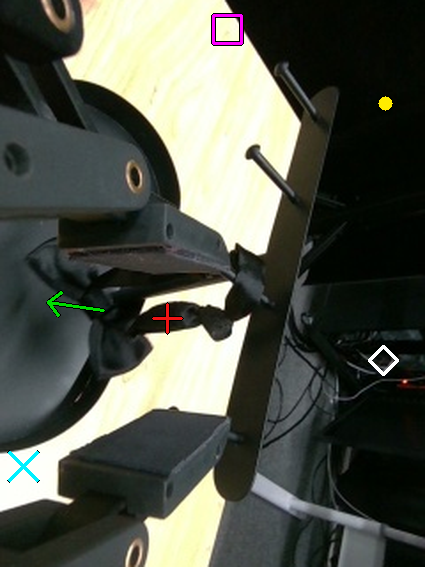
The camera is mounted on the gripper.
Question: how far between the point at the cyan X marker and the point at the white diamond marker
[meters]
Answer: Straight line: 1.742 metres.

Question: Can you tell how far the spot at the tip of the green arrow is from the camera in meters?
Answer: Its depth is about 0.292 metres.

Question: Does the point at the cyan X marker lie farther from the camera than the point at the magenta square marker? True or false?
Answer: false

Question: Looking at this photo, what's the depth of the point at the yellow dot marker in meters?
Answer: Somewhere near 1.189 metres.

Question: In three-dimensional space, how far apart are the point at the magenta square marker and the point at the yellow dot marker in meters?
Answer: Roughly 0.850 metres.

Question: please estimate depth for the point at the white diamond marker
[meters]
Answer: Roughly 1.728 metres from the viewpoint.

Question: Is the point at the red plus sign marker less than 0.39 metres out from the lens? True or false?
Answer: true

